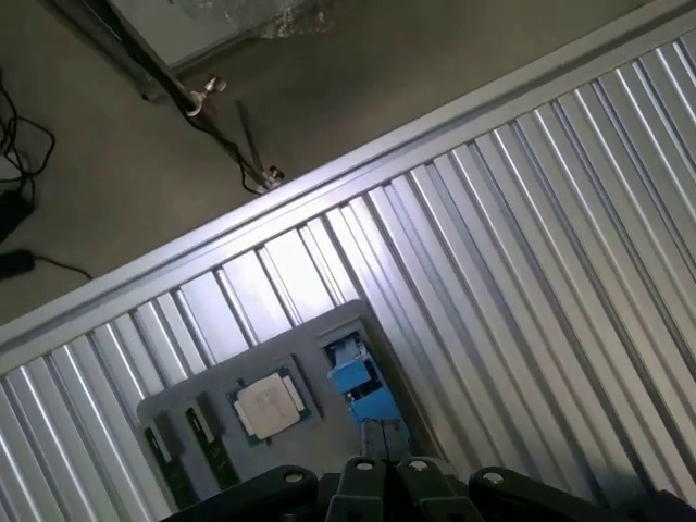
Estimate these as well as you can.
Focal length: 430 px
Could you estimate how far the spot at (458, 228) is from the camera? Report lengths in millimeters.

363 millimeters

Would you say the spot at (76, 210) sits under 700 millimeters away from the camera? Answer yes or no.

no

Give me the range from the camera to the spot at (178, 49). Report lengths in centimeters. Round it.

109 centimeters

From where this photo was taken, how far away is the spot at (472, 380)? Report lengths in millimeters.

351 millimeters

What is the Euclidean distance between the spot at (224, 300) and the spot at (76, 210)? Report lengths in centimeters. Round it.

111 centimeters

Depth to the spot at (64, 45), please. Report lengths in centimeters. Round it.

125 centimeters

